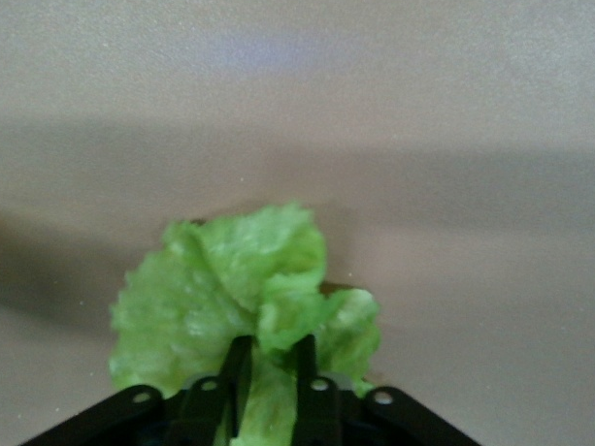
| the crinkled green lettuce leaf at (231, 296) z-depth | 14cm |
| the point at (324, 179)-the point at (528, 424) closer to camera | The point at (324, 179) |
| farther from lens, the point at (545, 98) or the point at (98, 327) | The point at (98, 327) |
| farther object (the point at (398, 253) | the point at (232, 427)) | The point at (398, 253) |
| depth of the point at (578, 343) | 16cm |
| range the point at (578, 343) to the crinkled green lettuce leaf at (231, 296) | 15cm |
